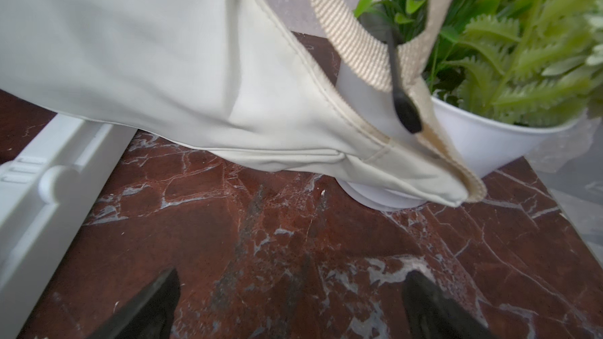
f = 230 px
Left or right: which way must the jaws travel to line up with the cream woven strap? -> right
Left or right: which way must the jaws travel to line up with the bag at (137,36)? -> left
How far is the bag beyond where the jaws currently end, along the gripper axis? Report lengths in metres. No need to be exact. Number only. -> 0.06
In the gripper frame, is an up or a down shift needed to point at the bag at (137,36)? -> up
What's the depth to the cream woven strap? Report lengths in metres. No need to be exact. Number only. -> 0.07
